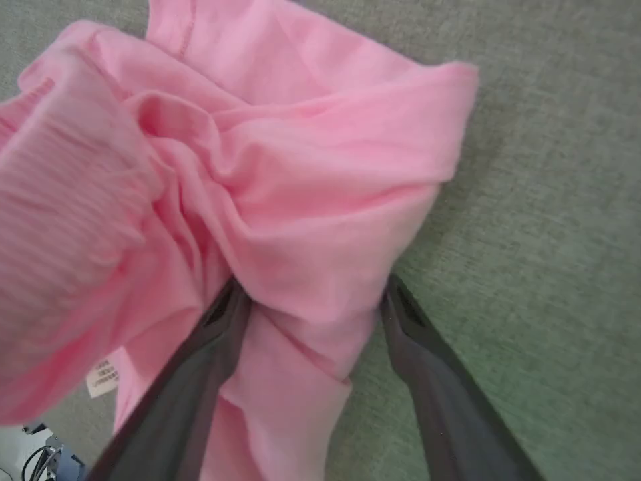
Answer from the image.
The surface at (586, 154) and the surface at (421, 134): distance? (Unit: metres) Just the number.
0.046
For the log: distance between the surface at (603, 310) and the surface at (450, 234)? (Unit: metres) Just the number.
0.044
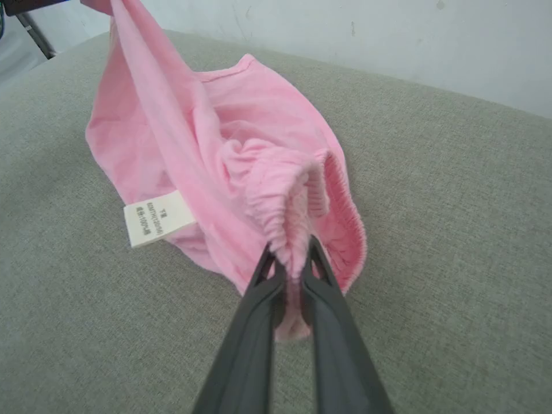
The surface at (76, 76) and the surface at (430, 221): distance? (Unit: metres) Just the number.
0.504
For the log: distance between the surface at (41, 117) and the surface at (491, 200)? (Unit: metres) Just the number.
0.486
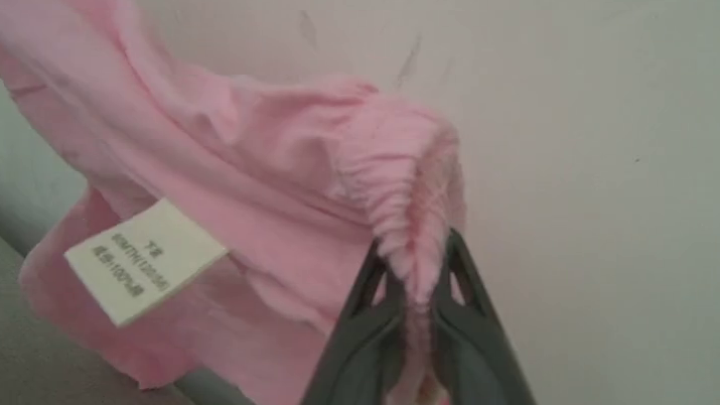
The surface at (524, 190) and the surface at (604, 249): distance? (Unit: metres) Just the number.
0.044
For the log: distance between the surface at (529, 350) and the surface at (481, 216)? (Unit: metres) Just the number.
0.078
